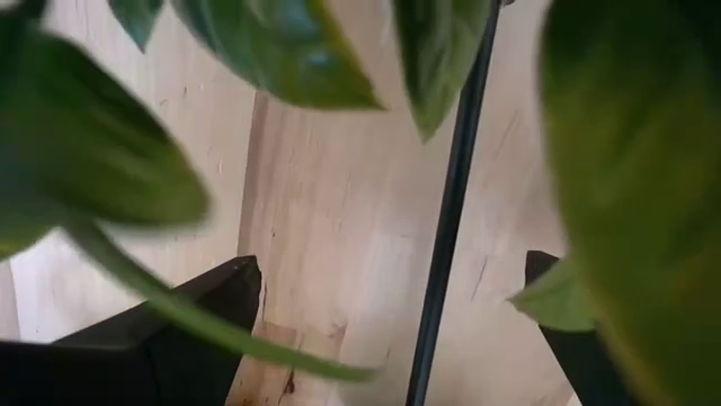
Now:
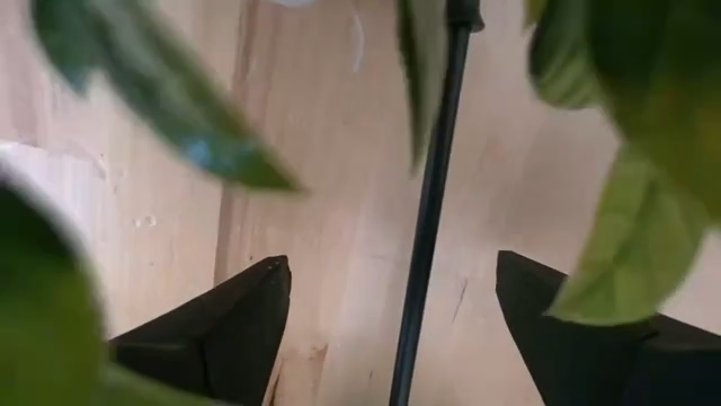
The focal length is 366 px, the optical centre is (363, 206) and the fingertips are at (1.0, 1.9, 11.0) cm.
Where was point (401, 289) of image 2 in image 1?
[424, 270]
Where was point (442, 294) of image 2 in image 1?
[461, 273]
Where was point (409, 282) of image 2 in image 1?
[431, 268]
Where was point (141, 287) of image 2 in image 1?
[165, 260]
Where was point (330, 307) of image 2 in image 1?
[351, 284]
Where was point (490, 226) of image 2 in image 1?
[511, 205]
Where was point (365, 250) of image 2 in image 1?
[387, 229]
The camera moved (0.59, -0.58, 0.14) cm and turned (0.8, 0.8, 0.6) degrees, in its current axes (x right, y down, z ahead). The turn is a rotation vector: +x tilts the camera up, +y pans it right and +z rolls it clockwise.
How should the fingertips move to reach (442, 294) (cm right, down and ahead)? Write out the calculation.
In image 1: (461, 273)
Lens distortion: small
Without the rotation = (461, 273) rotated by (-0.8, -0.8, -0.6) degrees = (457, 277)
Shift in y = 277 − 294 = -17 px
Pixels from centre = 277 − 206 = 71 px
Depth = (focal length × move down − pixels from centre × move ahead) / shift = (366 × (-0.58) − 71 × 0.14) / (-17) = (-212.28 − 9.94) / (-17) = -222.22 / (-17) = 13.1 cm
Right of the camera = (x − centre x) × depth / focal length = (442 − 363) × 13.1 / 366 = 2.8 cm
Down from the camera = (y − centre y) × depth / focal length = (294 − 206) × 13.1 / 366 = 3.1 cm
Offset = (right, down, depth) − fingertips = (2.8, 3.1, 13.1) − (1.0, 1.9, 11.0) = (1.8, 1.2, 2.1) cm
If I closed now, would that point be between the fingertips? no
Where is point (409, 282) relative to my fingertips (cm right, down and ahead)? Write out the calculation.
In image 1: (431, 268)
Lens distortion: small
Without the rotation = (431, 268) rotated by (-0.8, -0.8, -0.6) degrees = (427, 272)
Shift in x = 427 − 409 = 18 px
Pixels from centre = 427 − 363 = 64 px
Depth = (focal length × move right − pixels from centre × move ahead) / shift = (366 × 0.59 − 64 × 0.14) / 18 = (215.94 − 8.96) / 18 = 206.98 / 18 = 11.5 cm
Right of the camera = (x − centre x) × depth / focal length = (409 − 363) × 11.5 / 366 = 1.4 cm
Down from the camera = (y − centre y) × depth / focal length = (282 − 206) × 11.5 / 366 = 2.4 cm
Offset = (right, down, depth) − fingertips = (1.4, 2.4, 11.5) − (1.0, 1.9, 11.0) = (0.4, 0.5, 0.5) cm
If I closed now, would that point be between the fingertips? yes
